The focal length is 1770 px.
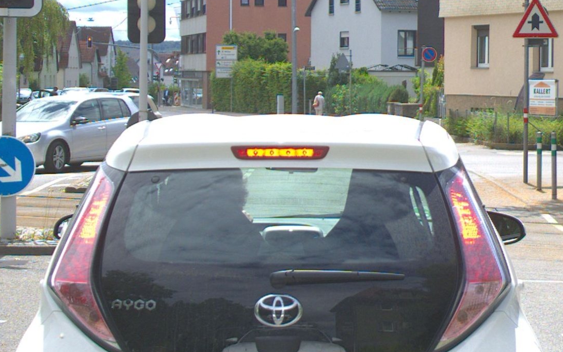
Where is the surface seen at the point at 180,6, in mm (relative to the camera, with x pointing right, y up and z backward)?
(-1713, 2856, -30139)

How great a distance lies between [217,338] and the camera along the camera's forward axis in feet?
16.7

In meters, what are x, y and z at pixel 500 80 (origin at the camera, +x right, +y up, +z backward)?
(6.94, 3.02, -55.93)

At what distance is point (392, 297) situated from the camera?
5.10 metres

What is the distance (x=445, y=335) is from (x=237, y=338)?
2.02 ft

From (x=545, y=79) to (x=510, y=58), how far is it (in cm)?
460

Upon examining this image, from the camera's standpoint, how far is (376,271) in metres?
5.31

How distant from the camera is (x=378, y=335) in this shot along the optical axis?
5.04 meters

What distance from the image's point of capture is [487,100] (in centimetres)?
5670

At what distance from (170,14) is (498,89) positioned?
27286 millimetres

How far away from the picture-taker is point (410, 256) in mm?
5175

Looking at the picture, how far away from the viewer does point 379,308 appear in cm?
503

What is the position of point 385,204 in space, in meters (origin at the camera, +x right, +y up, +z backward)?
(0.31, -0.08, -5.23)

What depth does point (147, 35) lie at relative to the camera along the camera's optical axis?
30.2 meters

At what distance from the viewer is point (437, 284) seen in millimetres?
5213

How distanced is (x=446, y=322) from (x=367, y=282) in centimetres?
25

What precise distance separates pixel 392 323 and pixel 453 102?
57.4m

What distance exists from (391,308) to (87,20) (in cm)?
6929
